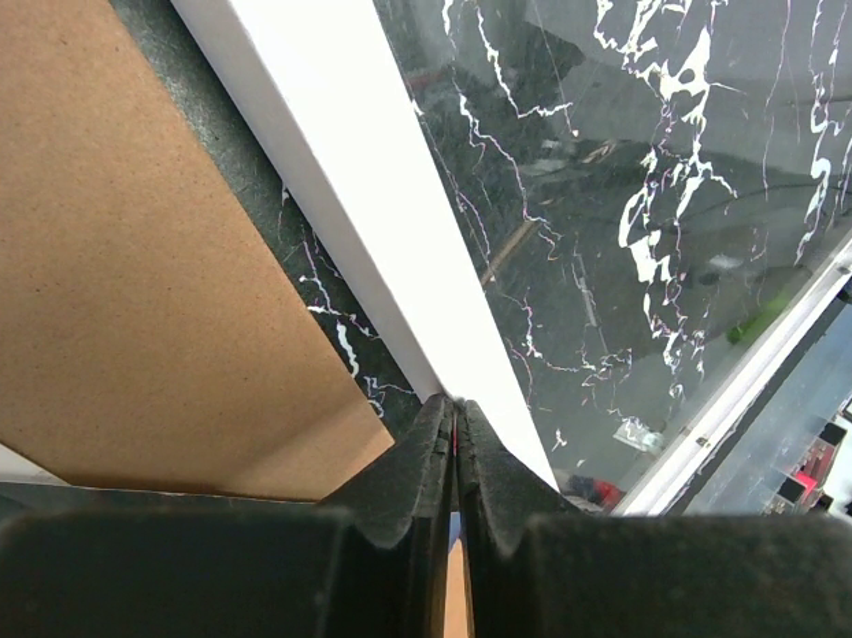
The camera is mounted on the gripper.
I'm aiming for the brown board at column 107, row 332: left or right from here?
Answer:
left
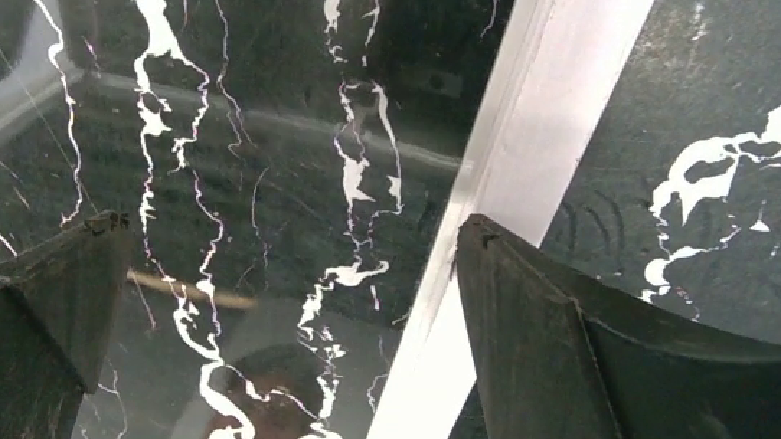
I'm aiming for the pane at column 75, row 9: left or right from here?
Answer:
left
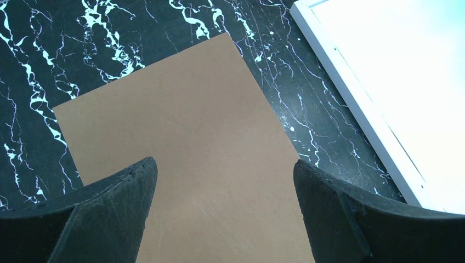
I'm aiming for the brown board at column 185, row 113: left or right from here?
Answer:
left
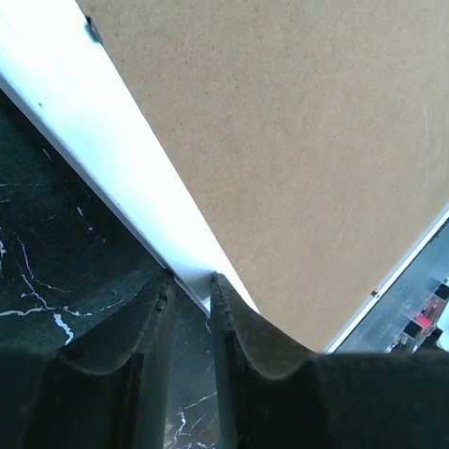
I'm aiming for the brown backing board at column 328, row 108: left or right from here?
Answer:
right
